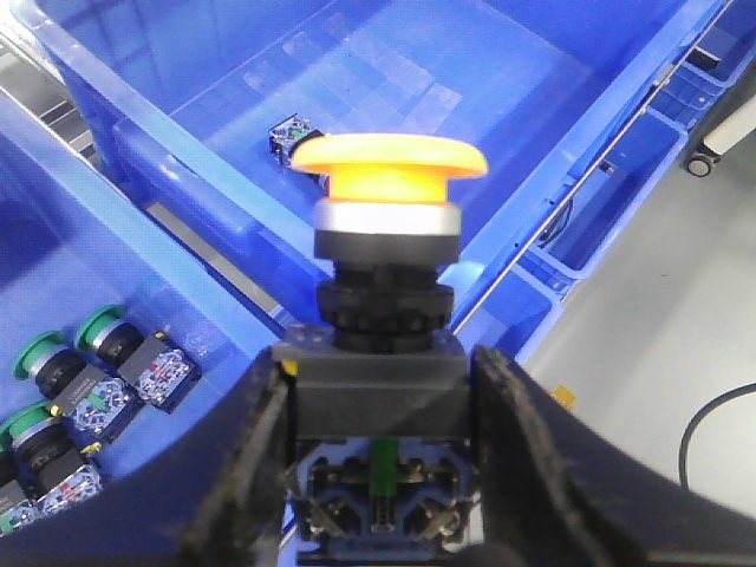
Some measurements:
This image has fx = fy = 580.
If you guide a person sharing the camera's view toward the receiving crate at (182,85) by clock directions, with 12 straight ahead, is it closer to 3 o'clock or 9 o'clock?

9 o'clock

Which half of the photo should I crop off to keep the part of the blue crate at (691,103), right or left?

left

